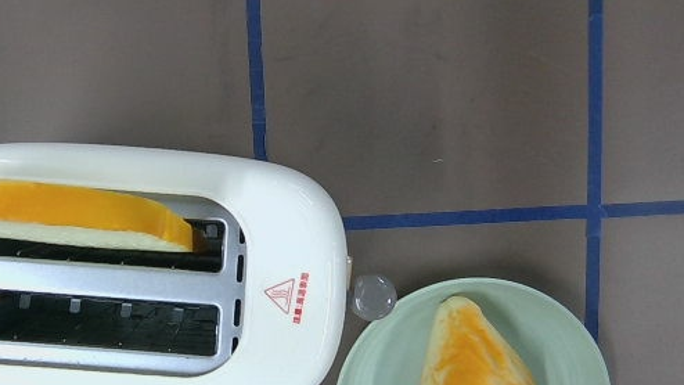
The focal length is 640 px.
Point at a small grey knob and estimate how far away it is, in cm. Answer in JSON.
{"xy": [371, 299], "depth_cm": 32.3}
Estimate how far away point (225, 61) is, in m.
0.46
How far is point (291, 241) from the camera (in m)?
0.31
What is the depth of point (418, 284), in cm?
47.3
